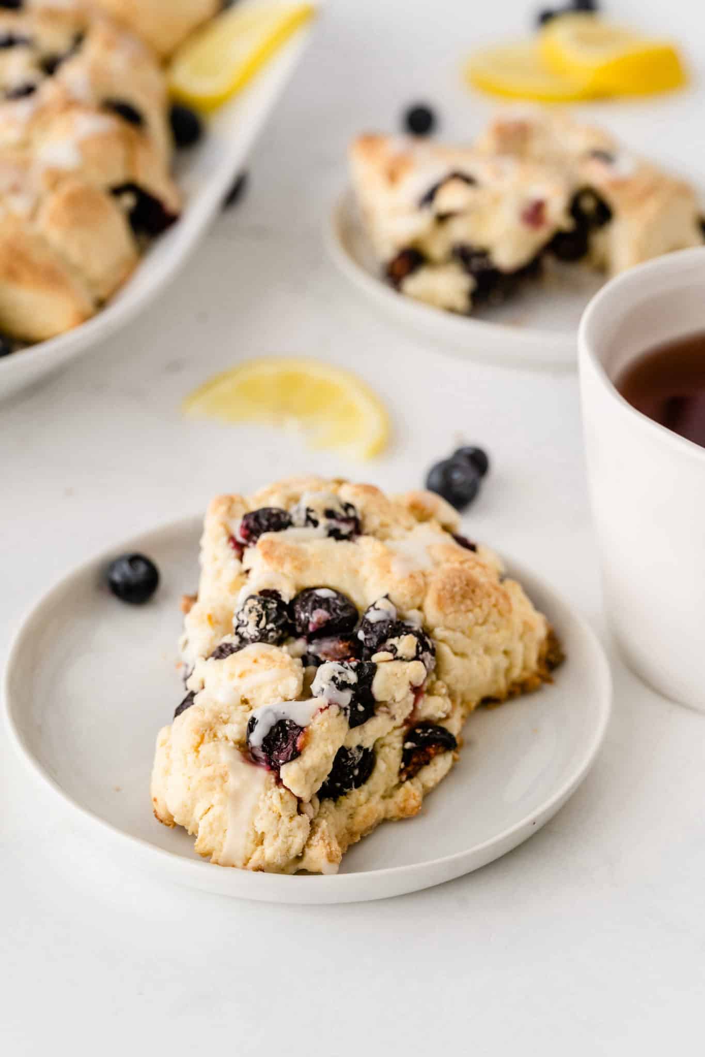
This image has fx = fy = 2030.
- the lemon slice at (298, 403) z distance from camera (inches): 22.3
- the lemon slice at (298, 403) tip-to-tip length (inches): 2.1
